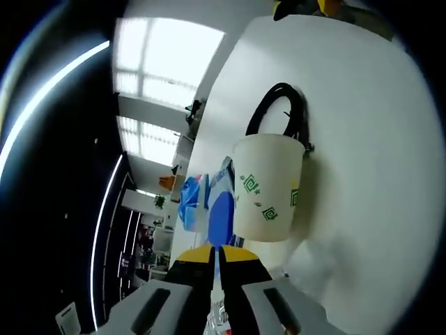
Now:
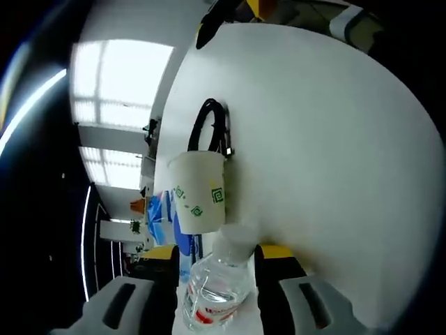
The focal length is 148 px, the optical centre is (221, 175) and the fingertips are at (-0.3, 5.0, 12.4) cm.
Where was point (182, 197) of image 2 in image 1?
[255, 192]
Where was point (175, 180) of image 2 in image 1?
[244, 167]
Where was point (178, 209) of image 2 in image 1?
[241, 204]
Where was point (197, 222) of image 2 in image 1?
[263, 227]
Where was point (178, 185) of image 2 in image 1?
[250, 174]
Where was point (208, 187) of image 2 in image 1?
[288, 185]
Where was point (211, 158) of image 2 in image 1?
[295, 149]
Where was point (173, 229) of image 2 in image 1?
[209, 218]
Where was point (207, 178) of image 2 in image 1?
[288, 173]
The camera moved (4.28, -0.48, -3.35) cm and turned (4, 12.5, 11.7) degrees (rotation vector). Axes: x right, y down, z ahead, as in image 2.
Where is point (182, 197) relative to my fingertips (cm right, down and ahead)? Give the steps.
Same point in image 1: (255, 192)
Lens distortion: small
Without the rotation = (255, 192) rotated by (-4, -12.5, -11.7) degrees = (226, 198)
Disparity in x = 226 − 182 = 44 px
Pixels from centre = 226 − 221 = 5 px
Depth = (focal length × move right − pixels from centre × move ahead) ÷ disparity = (148 × 4.28 − 5 × (-3.35)) ÷ 44 = (633.44 − (-16.75)) ÷ 44 = 650.19 ÷ 44 = 14.8 cm
Right of the camera = (x − centre x) × depth ÷ focal length = (182 − 221) × 14.8 ÷ 148 = -3.9 cm
Down from the camera = (y − centre y) × depth ÷ focal length = (197 − 175) × 14.8 ÷ 148 = 2.2 cm
From the fingertips = (right, down, depth) − fingertips = (-3.9, 2.2, 14.8) − (-0.3, 5.0, 12.4) = (-3.6, -2.8, 2.4) cm
Between the fingers? no
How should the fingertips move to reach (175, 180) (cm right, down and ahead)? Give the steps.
Same point in image 1: (244, 167)
Lens distortion: small
Without the rotation = (244, 167) rotated by (-4, -12.5, -11.7) degrees = (211, 176)
Disparity in x = 211 − 175 = 36 px
Pixels from centre = 211 − 221 = -10 px
Depth = (focal length × move right − pixels from centre × move ahead) ÷ disparity = (148 × 4.28 − (-10) × (-3.35)) ÷ 36 = (633.44 − 33.5) ÷ 36 = 599.94 ÷ 36 = 16.7 cm
Right of the camera ≈ -5.4 cm
Down from the camera ≈ 0.6 cm
From the fingertips = (right, down, depth) − fingertips = (-5.4, 0.6, 16.7) − (-0.3, 5.0, 12.4) = (-5.1, -4.4, 4.3) cm
Between the fingers? no
